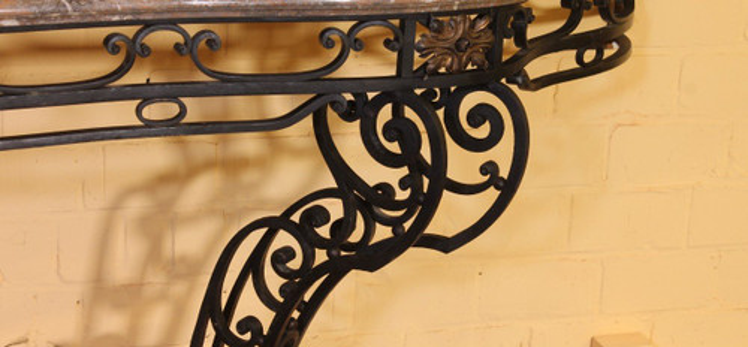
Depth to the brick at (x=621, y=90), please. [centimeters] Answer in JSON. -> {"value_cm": 312.5}
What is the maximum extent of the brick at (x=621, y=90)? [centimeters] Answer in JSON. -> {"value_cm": 21.0}
